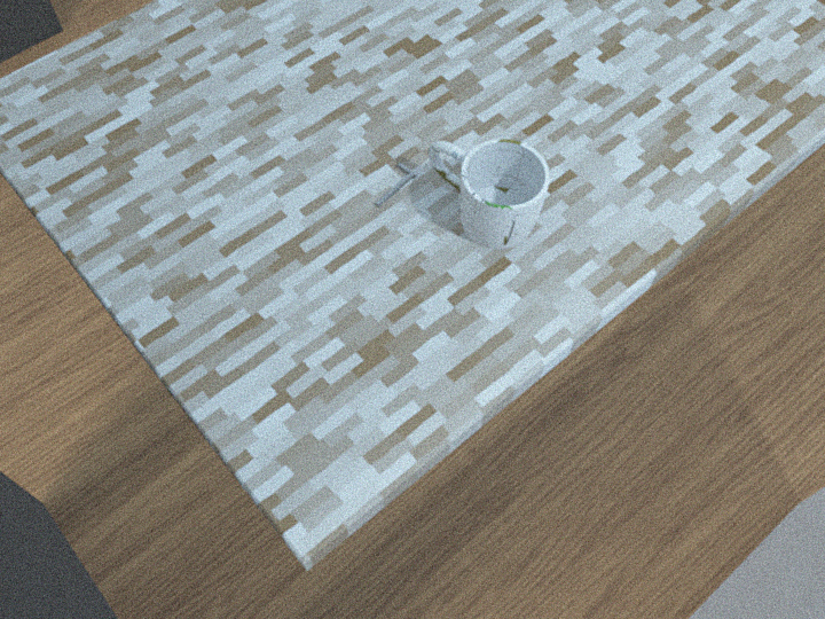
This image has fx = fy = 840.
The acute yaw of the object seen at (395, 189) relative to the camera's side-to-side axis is 48 degrees.
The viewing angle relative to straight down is 29 degrees.
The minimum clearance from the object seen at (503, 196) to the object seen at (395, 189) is 2.3 centimeters.
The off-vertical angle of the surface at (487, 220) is 1 degree.
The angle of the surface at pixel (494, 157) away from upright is 1 degree.
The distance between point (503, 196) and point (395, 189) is 9.8 centimeters.
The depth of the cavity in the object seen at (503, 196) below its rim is 5.8 centimeters.
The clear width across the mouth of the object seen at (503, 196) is 6.6 centimeters.
